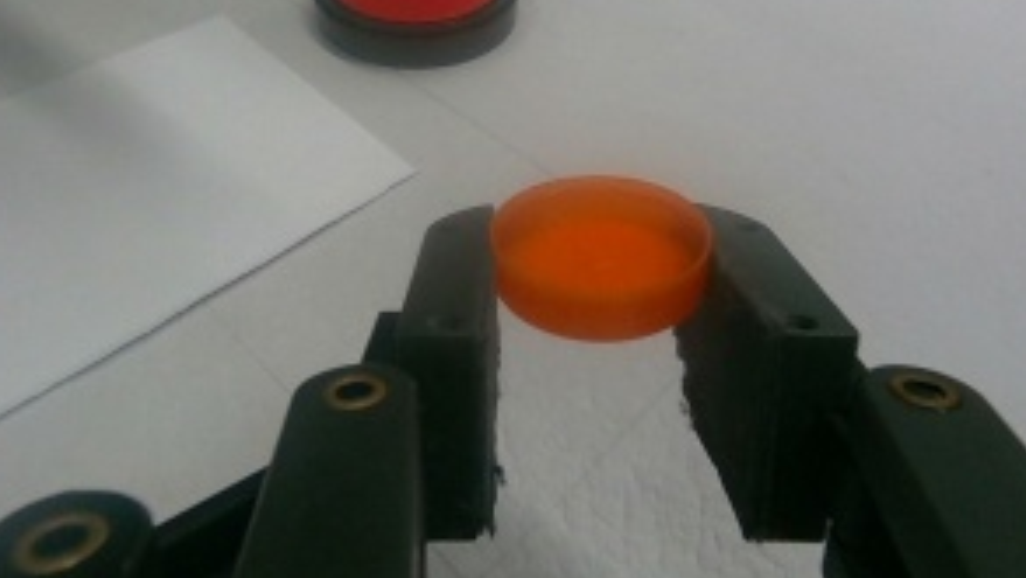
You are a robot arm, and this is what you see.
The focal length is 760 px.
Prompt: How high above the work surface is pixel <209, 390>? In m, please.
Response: Approximately 0.000 m.

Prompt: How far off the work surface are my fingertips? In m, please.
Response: Approximately 0.058 m.

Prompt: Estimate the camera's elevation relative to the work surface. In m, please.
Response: Approximately 0.144 m.

